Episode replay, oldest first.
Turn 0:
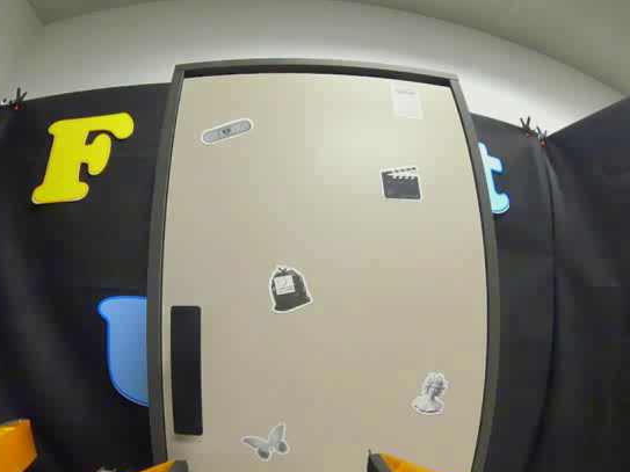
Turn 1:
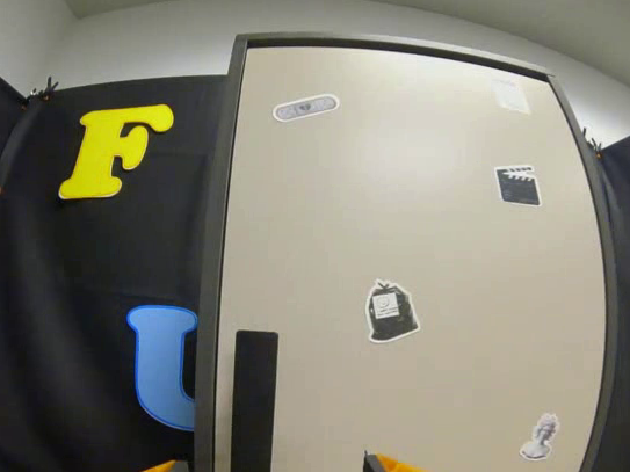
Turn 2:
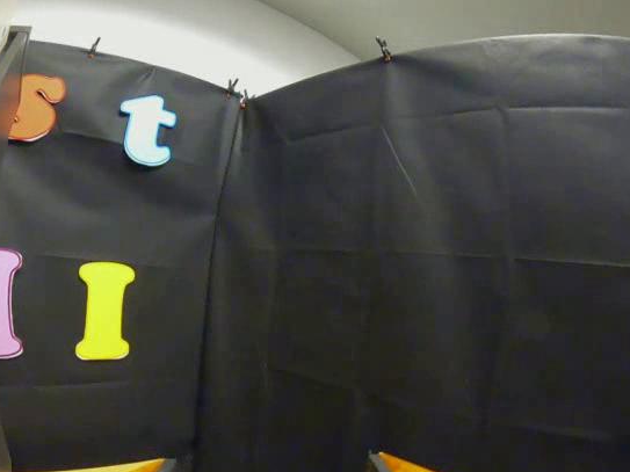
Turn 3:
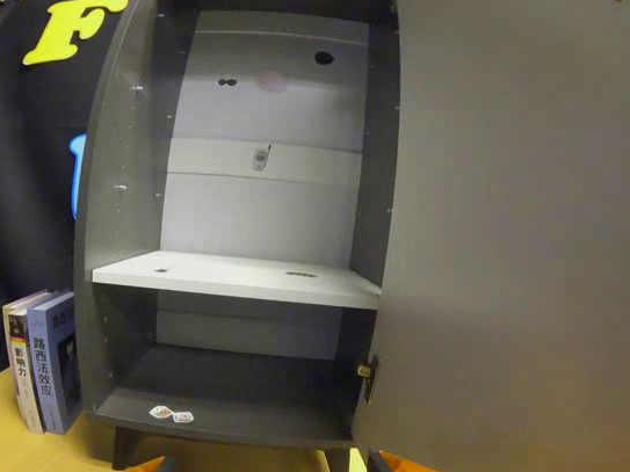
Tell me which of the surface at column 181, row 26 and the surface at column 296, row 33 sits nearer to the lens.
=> surface at column 181, row 26
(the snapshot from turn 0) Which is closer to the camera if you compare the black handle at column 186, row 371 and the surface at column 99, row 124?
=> black handle at column 186, row 371
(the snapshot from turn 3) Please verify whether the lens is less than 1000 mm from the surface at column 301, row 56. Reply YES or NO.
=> YES
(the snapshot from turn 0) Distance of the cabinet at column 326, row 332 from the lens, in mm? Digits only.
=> 361
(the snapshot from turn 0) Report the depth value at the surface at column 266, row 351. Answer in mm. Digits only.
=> 352
